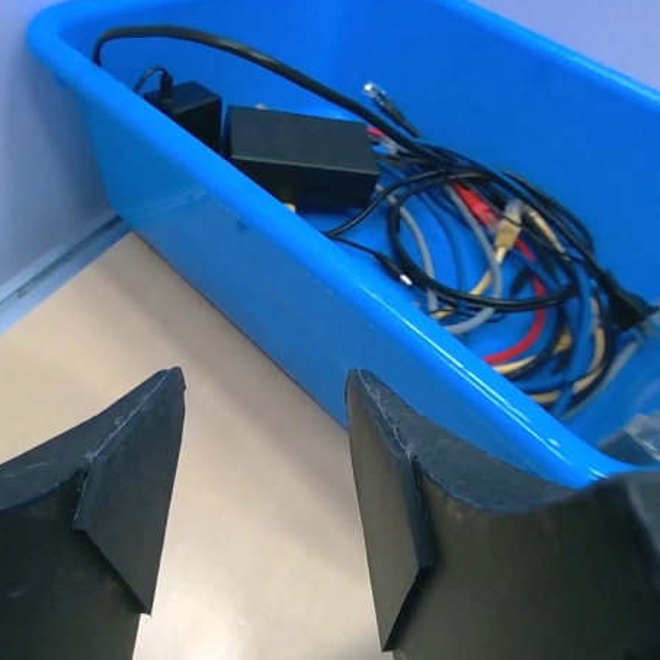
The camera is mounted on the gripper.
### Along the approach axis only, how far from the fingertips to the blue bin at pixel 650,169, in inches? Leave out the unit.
9.3

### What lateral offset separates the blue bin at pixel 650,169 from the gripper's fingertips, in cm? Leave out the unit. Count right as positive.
25.1

